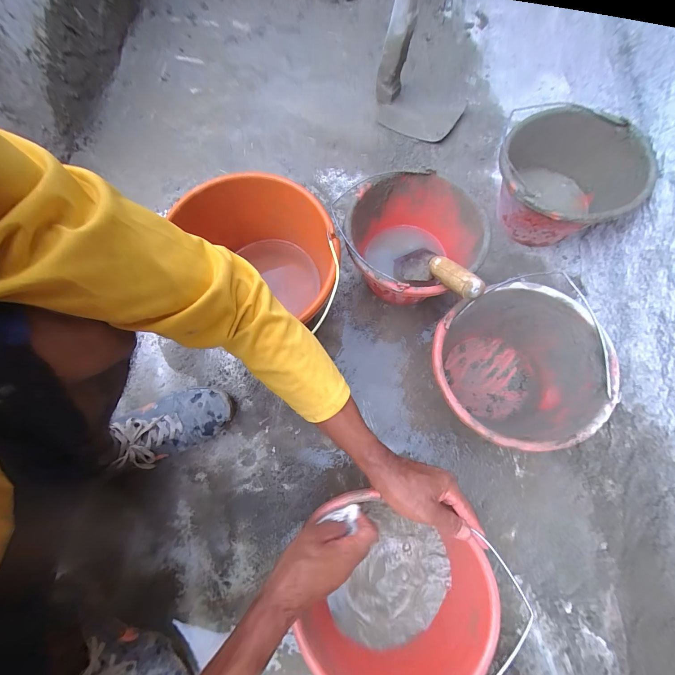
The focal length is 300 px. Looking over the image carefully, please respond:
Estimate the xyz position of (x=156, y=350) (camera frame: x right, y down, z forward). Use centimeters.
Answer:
(-37.6, 2.6, 63.2)

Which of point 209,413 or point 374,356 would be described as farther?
point 374,356

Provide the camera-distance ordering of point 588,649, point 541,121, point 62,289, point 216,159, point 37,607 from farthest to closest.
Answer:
point 216,159 > point 541,121 > point 588,649 > point 37,607 > point 62,289

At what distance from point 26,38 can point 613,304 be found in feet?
4.551

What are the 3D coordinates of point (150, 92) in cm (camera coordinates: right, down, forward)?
(-58.9, -77.0, 94.7)

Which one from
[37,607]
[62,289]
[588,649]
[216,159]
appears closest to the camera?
[62,289]

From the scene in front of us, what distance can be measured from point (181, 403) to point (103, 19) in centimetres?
108.3

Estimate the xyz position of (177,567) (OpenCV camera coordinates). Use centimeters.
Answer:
(-27.9, 39.8, 53.2)

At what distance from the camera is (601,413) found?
405 millimetres

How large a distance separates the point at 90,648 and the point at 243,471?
0.942 ft

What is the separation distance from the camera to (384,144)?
2.742 feet

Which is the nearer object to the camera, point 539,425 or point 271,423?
point 539,425

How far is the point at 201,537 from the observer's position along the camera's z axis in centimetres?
54.2

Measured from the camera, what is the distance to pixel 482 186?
726 millimetres

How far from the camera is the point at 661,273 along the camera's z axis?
0.495 metres

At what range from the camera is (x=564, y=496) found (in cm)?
52.8

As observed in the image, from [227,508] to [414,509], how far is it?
36.6 centimetres

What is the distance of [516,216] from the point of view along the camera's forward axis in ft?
1.979

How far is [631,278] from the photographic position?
0.549 metres

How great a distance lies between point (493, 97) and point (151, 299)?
1.120 m

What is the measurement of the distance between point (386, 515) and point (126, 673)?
1.420 feet

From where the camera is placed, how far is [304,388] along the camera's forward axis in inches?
13.01

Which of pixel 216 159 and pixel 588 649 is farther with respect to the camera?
pixel 216 159
